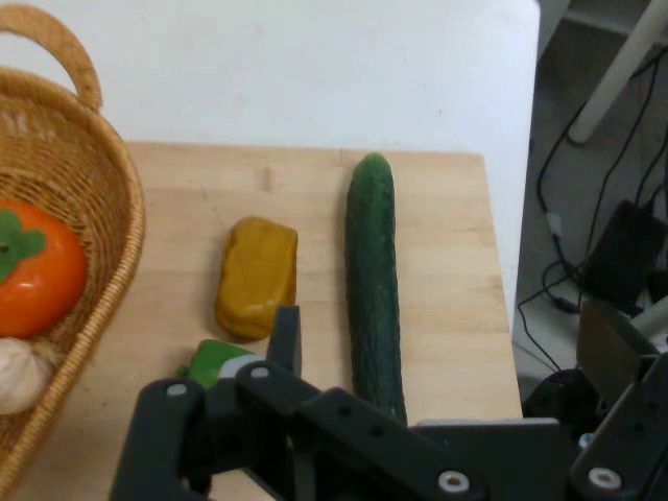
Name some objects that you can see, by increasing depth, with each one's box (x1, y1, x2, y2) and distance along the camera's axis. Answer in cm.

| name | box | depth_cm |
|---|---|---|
| garlic bulb | [0, 338, 53, 414] | 38.4 |
| green vegetable | [176, 339, 252, 389] | 38.7 |
| orange persimmon | [0, 201, 87, 338] | 39.3 |
| green cucumber | [345, 153, 407, 424] | 44.9 |
| wooden cutting board | [15, 144, 521, 501] | 46.7 |
| wicker basket | [0, 5, 144, 498] | 49.2 |
| black power adapter | [583, 200, 668, 314] | 116.3 |

